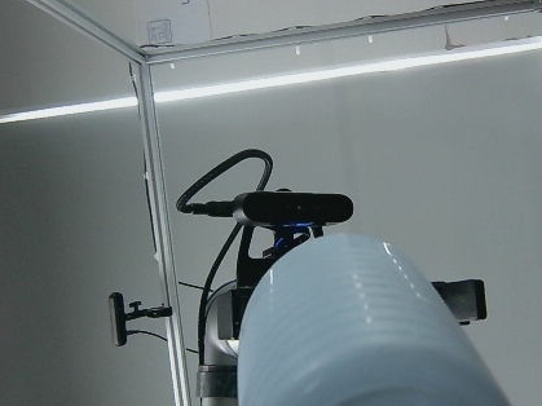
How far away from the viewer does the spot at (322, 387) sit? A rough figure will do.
11 cm
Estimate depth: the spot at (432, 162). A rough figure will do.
239 cm
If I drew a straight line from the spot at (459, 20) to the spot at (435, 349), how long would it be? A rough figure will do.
133 cm
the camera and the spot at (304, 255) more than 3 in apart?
Yes
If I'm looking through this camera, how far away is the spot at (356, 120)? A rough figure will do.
244 cm
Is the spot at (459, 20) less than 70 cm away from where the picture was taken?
No
